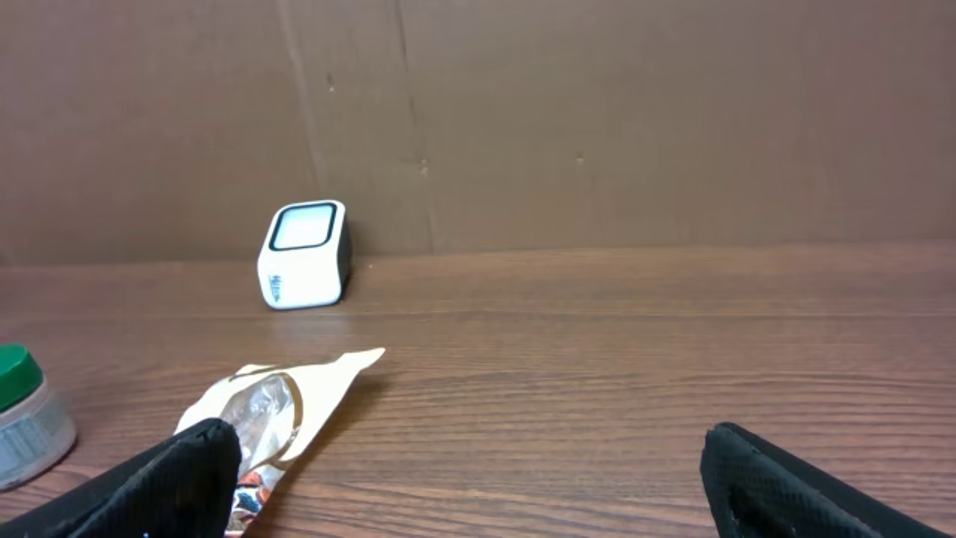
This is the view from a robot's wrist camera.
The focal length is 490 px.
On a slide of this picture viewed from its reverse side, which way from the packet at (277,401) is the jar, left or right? Right.
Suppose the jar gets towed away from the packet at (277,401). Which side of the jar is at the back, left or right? Right.
